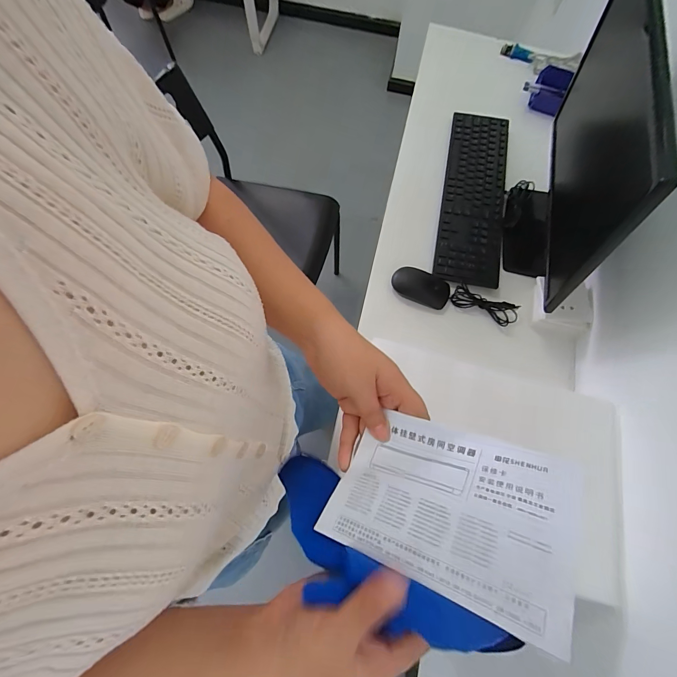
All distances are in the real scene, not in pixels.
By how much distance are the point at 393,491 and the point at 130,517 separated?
0.180 metres

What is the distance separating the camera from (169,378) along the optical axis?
0.590ft

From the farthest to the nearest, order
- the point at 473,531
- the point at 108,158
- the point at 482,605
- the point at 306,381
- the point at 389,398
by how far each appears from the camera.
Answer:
the point at 306,381, the point at 389,398, the point at 473,531, the point at 482,605, the point at 108,158

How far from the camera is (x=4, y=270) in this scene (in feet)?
0.401

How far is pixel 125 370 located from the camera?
16.1 centimetres

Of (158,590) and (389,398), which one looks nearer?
(158,590)

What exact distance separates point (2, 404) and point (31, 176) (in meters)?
0.086

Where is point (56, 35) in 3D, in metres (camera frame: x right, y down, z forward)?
(-0.124, -0.133, 0.152)

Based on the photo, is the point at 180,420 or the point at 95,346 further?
the point at 180,420

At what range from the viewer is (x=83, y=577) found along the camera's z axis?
153 mm

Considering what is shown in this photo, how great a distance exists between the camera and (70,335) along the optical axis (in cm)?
14.0

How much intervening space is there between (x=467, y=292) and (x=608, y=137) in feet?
1.697

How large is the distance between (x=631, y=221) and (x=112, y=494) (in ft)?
1.678

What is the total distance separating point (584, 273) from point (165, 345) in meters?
0.529

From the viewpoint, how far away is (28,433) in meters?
0.129

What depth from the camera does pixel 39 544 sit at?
0.445ft

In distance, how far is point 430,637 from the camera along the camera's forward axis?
208 mm

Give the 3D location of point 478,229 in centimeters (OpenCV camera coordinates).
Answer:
(27.7, -21.5, 68.2)

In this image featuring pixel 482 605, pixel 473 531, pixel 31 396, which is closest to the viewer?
pixel 31 396

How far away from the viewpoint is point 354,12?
5.657 ft

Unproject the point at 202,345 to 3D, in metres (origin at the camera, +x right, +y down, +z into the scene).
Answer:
(-0.078, 0.004, 0.198)

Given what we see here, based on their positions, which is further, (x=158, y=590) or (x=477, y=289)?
(x=477, y=289)

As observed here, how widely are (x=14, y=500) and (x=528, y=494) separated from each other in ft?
0.907
